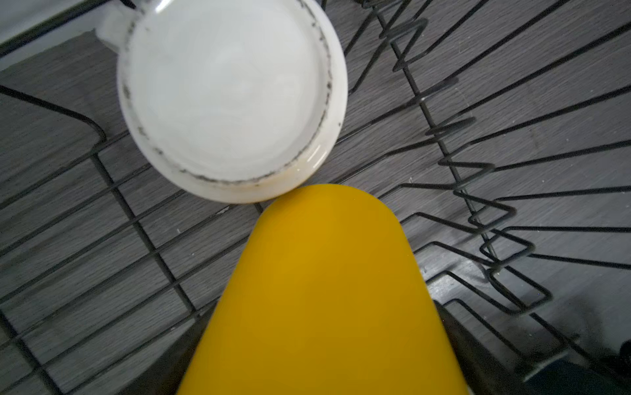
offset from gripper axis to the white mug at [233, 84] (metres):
left by 0.028, up by 0.085
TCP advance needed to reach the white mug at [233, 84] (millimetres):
14
